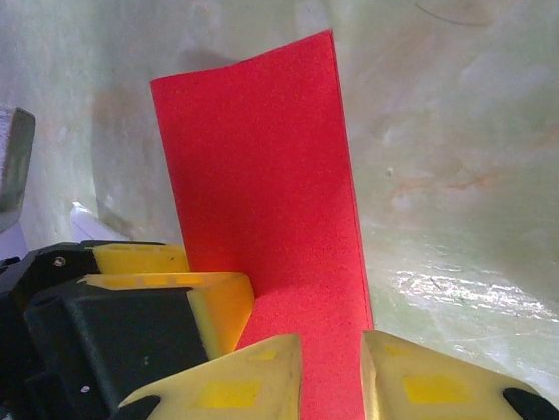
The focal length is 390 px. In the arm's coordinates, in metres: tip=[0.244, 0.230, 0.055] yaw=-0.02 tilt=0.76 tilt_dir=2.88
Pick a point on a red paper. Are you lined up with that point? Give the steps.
Red paper: pixel (254, 139)
Where the gripper would land if lowered vertically: (420, 286)
Gap right in the image ≈ -0.070 m
Gap up in the image ≈ 0.043 m
Image right, in the arm's axes = (cos(yaw), sin(yaw)) = (cos(-0.02), sin(-0.02)) = (1.000, -0.020)
Image up, in the arm's axes = (-sin(yaw), cos(yaw)) = (0.020, 1.000)
Move = gap right * image right + gap up * image up = -0.070 * (1.000, -0.020) + 0.043 * (0.020, 1.000) = (-0.069, 0.044) m
Goal = tip + move = (0.244, 0.230) + (-0.069, 0.044) = (0.175, 0.274) m
Length of the move = sqrt((-0.069)^2 + 0.044^2) = 0.082 m
Lined up (within 0.02 m)? 0.082 >= 0.02, so no
